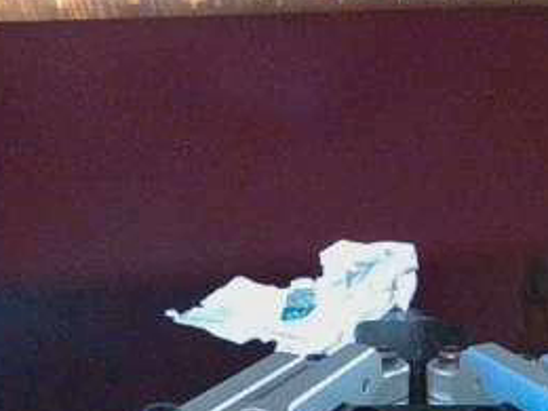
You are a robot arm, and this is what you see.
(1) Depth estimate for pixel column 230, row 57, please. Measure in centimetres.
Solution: 29.6 centimetres
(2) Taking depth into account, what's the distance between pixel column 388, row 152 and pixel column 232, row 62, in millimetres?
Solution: 70 millimetres
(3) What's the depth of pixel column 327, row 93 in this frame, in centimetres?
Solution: 30.4 centimetres
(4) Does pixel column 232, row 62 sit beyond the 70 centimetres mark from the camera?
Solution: nope
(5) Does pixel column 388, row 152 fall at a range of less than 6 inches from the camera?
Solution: nope
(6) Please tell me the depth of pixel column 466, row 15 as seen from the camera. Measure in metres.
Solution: 0.292 metres
